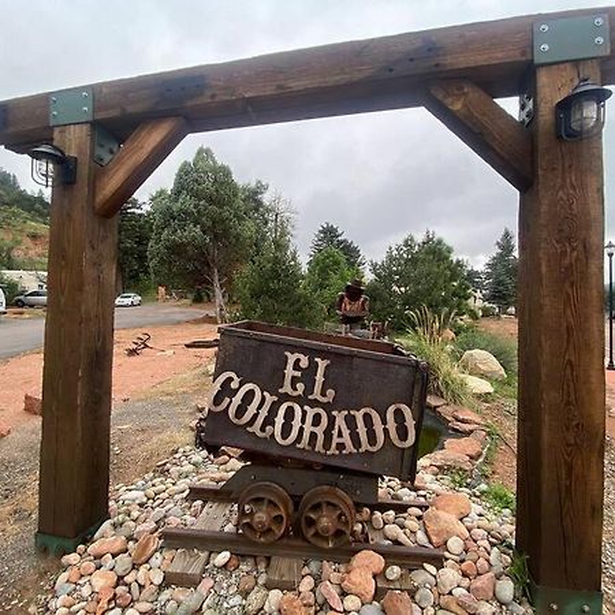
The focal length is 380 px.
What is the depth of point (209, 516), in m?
1.89
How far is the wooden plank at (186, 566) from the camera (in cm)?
158.8
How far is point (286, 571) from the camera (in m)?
1.56
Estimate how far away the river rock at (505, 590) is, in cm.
150.1
